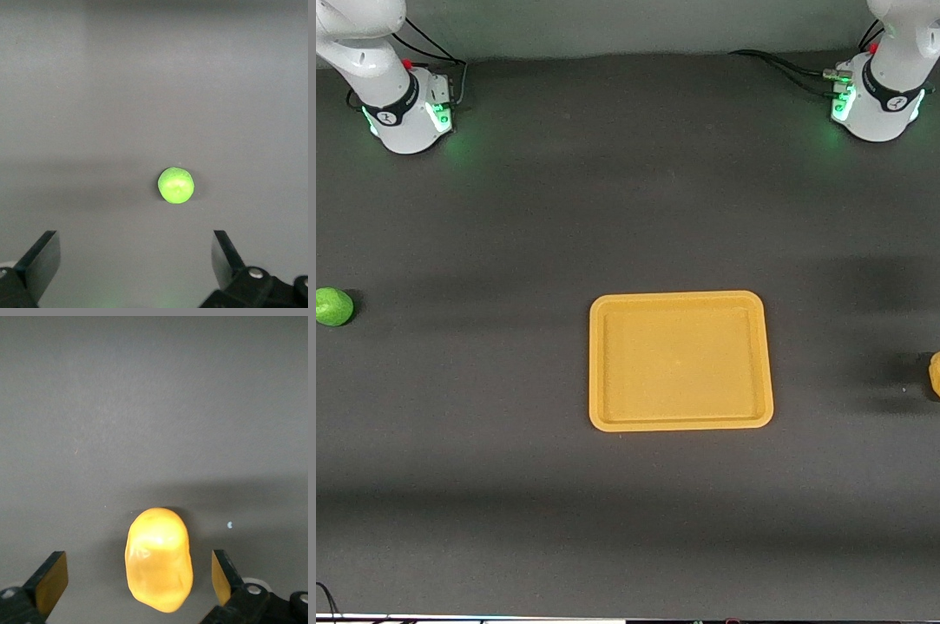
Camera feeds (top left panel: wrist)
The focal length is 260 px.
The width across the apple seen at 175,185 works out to 7.2 cm.
